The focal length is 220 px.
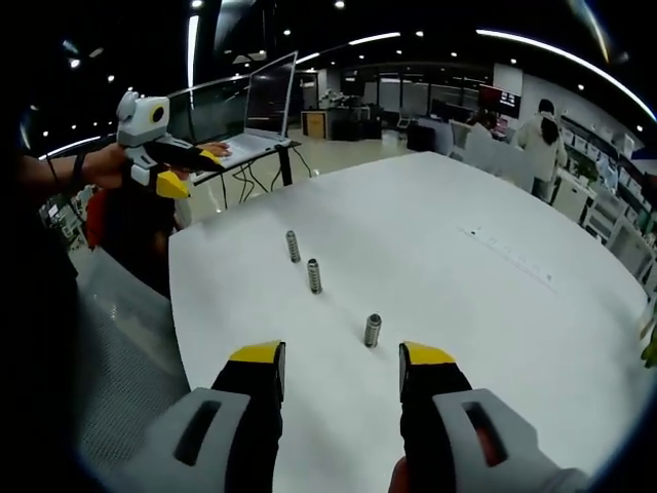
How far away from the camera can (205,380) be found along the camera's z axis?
202 millimetres

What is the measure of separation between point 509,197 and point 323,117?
4.91 meters

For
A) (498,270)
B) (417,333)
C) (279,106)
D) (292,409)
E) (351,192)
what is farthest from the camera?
(351,192)

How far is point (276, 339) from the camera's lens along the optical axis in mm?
257

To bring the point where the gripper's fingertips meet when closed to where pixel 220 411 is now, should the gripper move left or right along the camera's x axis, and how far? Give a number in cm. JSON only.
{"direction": "left", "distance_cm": 4.1}

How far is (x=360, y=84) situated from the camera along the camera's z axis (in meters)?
4.29

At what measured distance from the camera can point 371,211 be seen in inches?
19.59

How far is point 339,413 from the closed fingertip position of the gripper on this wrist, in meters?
0.12

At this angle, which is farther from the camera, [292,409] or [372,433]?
[292,409]

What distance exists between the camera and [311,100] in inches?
191.79

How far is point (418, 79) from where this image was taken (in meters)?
4.04

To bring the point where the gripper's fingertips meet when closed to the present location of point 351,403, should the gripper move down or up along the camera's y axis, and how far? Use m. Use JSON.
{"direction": "down", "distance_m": 0.101}

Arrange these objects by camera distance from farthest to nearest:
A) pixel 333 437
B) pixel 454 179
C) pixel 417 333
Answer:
pixel 454 179 → pixel 417 333 → pixel 333 437

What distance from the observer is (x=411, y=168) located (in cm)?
74.7

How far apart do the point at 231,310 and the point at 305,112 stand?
5634 mm

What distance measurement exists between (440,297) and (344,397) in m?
0.20

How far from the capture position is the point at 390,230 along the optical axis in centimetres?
43.3

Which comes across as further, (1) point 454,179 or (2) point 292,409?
(1) point 454,179

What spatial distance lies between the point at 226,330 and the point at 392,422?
24.3 cm

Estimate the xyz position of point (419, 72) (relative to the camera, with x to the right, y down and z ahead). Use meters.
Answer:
(2.150, -4.659, 3.928)

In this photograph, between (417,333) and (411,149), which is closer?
(417,333)

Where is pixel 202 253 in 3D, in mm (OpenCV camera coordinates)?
(-284, 4, 399)

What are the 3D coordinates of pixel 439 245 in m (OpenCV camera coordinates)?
(0.201, -0.010, 0.391)

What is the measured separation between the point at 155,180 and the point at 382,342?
343 millimetres

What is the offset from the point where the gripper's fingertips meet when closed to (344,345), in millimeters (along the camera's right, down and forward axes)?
(5, 54, 124)

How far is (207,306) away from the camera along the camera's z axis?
294 millimetres

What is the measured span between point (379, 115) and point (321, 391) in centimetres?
562.8
